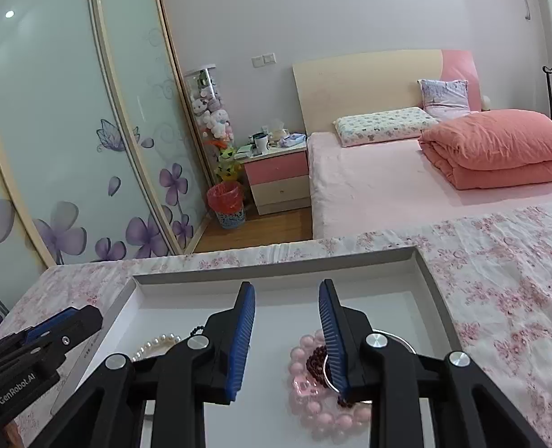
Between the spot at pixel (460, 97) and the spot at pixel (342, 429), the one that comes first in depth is the spot at pixel (342, 429).
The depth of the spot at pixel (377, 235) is 0.3 m.
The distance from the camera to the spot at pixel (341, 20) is 1.6 m.
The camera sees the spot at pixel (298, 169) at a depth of 1.9 m.
